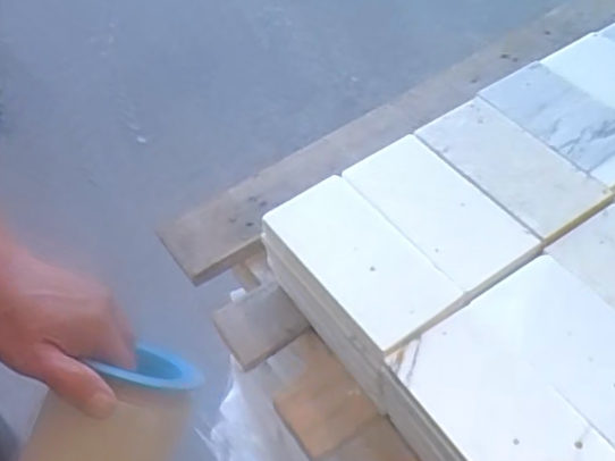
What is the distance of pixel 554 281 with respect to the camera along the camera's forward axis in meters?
0.460

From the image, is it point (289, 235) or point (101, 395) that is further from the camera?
point (289, 235)

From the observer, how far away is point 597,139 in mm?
541

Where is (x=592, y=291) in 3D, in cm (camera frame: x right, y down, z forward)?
(19.9, 4.2, 45.1)

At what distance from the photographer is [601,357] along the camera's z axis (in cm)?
42.4

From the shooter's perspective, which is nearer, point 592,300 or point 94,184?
point 592,300

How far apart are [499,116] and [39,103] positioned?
189.8cm

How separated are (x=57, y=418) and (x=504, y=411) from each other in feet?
1.902

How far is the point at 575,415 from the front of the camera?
1.310 ft

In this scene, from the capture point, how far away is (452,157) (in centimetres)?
54.9

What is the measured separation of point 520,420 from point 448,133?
0.844 feet

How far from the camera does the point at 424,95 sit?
728 mm

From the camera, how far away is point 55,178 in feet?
6.105

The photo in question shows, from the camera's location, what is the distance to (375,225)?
496 mm

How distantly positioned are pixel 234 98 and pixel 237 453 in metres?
1.308

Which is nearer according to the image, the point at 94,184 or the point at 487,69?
the point at 487,69

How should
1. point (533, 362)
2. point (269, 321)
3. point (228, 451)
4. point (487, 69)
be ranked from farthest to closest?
point (228, 451) > point (487, 69) > point (269, 321) > point (533, 362)

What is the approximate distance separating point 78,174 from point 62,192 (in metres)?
0.069

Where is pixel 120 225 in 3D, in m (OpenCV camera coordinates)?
(-0.512, -0.014, 1.778)

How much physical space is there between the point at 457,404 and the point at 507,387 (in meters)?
0.035

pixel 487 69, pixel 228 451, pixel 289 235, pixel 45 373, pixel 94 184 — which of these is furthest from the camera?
pixel 94 184

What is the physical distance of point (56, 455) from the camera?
77.7 centimetres

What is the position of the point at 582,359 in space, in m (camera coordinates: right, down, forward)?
(0.180, 0.084, 0.424)
